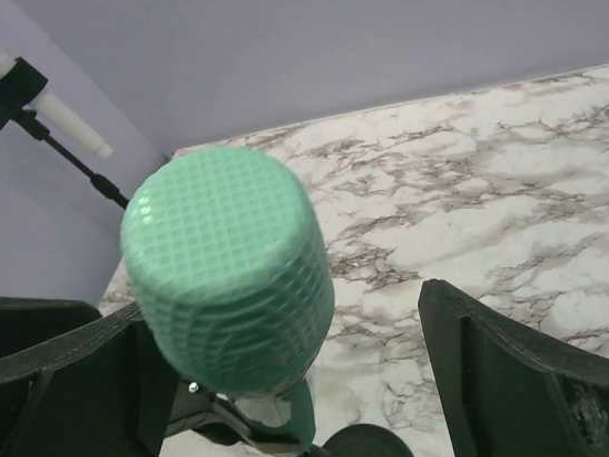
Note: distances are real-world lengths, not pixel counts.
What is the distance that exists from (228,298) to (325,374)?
1.493 ft

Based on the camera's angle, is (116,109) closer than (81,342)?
No

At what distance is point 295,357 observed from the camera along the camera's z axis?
0.093 meters

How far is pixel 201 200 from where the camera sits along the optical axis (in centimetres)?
8.0

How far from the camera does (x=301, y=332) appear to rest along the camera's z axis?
0.088 meters

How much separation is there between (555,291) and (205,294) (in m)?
0.464

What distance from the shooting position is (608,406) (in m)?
0.052

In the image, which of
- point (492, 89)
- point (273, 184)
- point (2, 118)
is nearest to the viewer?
point (273, 184)

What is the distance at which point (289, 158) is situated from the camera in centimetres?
75.9

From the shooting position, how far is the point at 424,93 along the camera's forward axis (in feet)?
2.300

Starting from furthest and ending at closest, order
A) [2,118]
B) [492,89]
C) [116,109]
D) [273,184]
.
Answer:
[116,109]
[492,89]
[2,118]
[273,184]

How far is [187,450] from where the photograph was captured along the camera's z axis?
51.7 cm

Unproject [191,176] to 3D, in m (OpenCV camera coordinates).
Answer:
(-0.021, -0.010, 0.084)

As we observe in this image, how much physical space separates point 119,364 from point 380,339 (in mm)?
426

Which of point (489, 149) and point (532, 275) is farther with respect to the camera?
point (489, 149)

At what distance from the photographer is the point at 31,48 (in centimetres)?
74.1

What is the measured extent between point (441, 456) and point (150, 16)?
0.727m

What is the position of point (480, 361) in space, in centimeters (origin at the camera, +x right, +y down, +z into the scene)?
(3.9, 3.0, 9.5)

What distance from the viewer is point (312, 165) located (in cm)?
72.3

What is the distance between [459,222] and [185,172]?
504 mm

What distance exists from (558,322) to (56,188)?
771mm

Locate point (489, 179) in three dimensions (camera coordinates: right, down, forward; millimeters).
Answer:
(241, -64, 556)

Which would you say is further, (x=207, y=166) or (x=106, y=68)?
(x=106, y=68)
